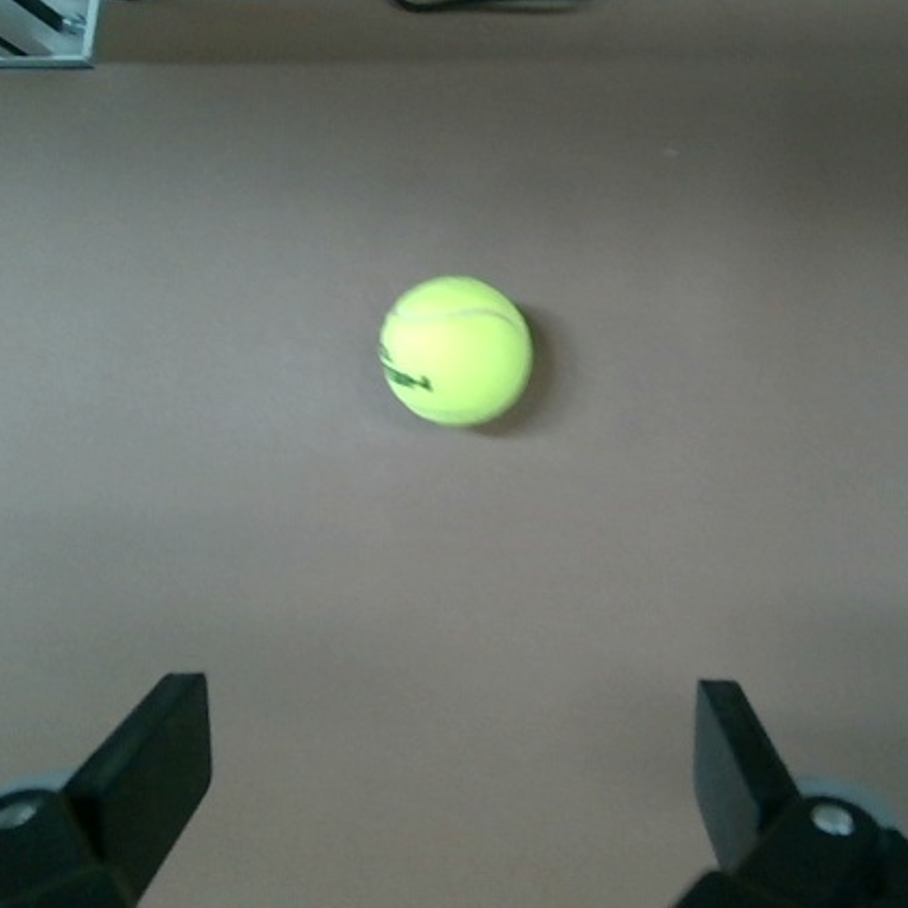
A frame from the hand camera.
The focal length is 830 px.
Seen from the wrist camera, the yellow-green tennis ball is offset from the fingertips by 0.013 m to the left.
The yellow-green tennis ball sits 0.355 m from the camera.
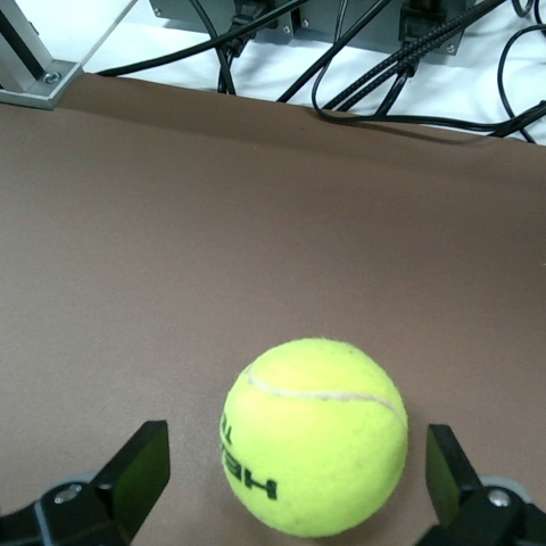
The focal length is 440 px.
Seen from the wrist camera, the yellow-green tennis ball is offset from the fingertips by 0.006 m to the right.
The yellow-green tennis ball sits 0.132 m from the camera.
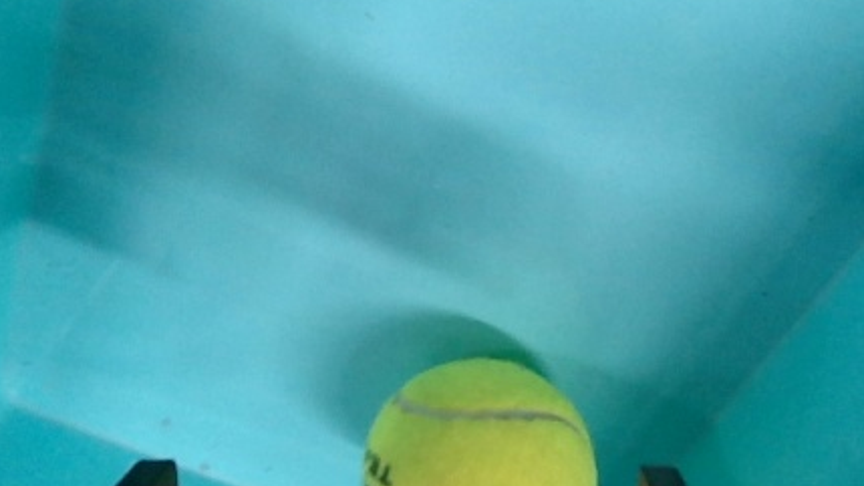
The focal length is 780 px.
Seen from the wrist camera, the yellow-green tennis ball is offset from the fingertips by 0.015 m to the right.
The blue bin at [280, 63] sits 0.190 m from the camera.
